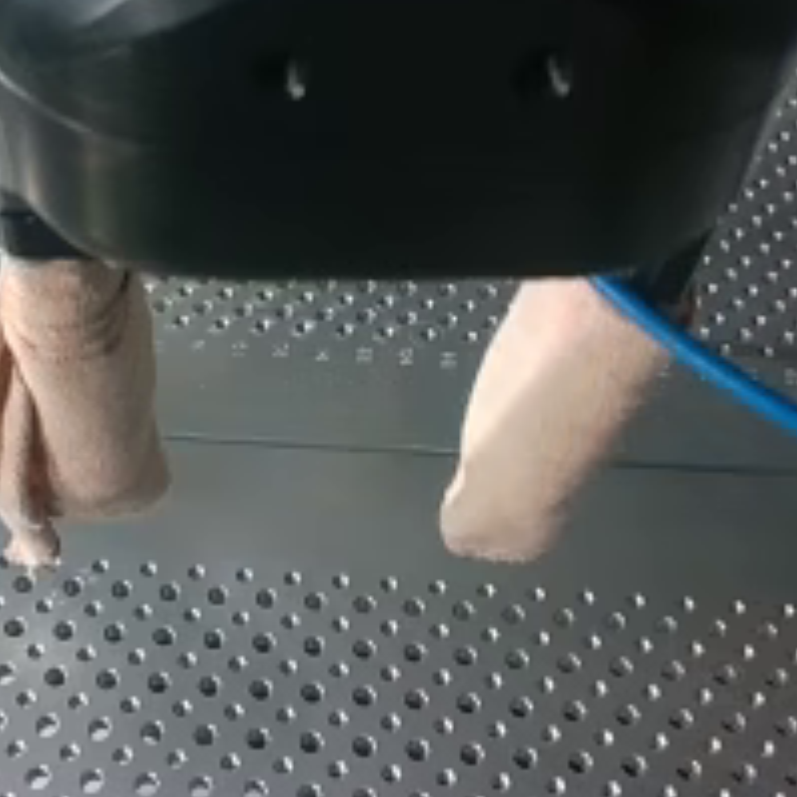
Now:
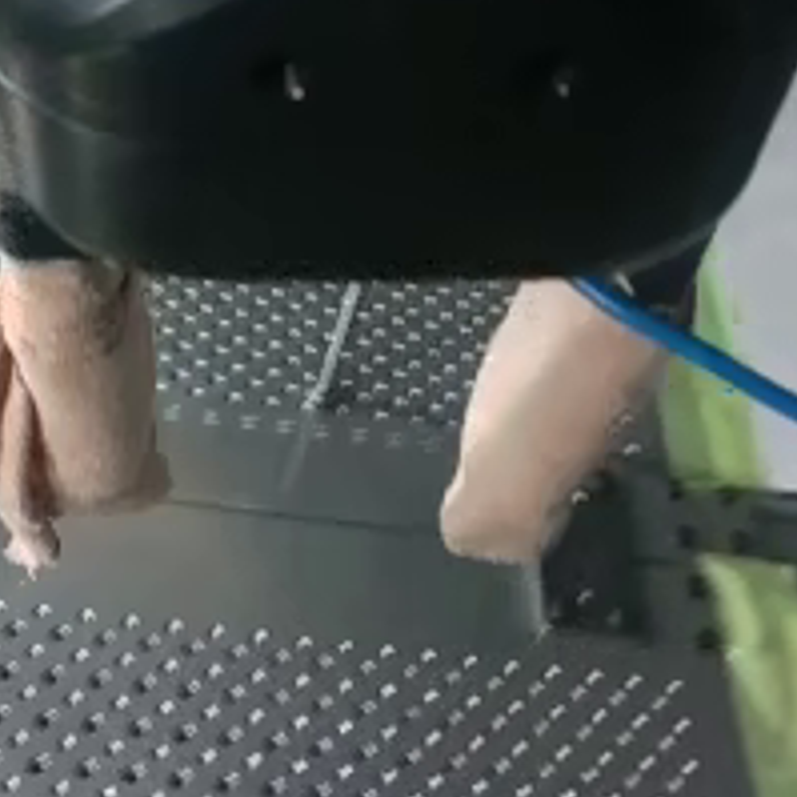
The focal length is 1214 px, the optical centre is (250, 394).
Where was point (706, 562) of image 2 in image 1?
out of view
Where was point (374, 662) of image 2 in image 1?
[674, 617]
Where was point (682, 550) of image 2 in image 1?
out of view
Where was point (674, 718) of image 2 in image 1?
out of view
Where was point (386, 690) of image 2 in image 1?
[692, 648]
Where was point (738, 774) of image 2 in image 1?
out of view
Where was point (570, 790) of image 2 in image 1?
out of view
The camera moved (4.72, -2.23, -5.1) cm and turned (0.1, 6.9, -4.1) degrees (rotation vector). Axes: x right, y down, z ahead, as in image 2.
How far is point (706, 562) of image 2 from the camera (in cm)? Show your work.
Same point in image 1: out of view, so can't triangulate
Estimated depth ≈ 62.3 cm
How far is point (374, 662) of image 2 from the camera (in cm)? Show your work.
Same point in image 1: (674, 617)
Lens distortion: small
Without the rotation = (674, 617) rotated by (-0.1, -6.9, 4.1) degrees = (500, 636)
Shift in x = 500 - 374 = 126 px
Pixels from centre = 500 - 250 = 250 px
Depth = (focal length × move right - pixels from centre × move ahead) / shift = (1214 × 4.72 - 250 × (-5.1)) / 126 = (5730.08 - (-1275)) / 126 = 7005.08 / 126 = 55.6 cm
